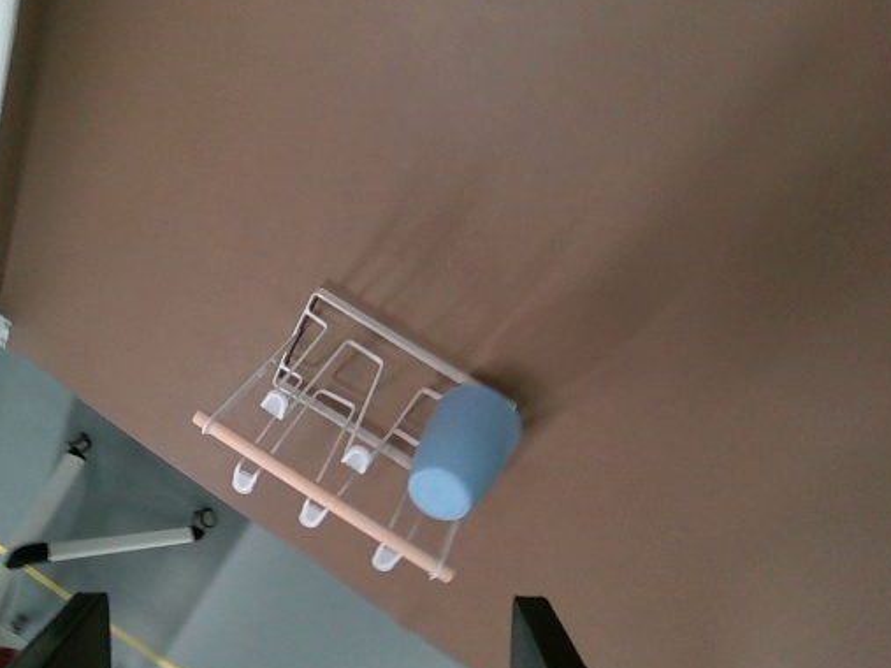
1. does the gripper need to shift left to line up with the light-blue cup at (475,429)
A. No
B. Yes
A
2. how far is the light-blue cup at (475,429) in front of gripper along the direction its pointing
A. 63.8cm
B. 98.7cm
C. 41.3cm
C
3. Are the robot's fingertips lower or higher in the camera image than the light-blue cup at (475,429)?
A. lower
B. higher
A
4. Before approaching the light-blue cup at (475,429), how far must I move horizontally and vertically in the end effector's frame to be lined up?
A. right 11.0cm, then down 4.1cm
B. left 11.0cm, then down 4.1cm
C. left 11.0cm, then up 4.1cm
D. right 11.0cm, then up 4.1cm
A
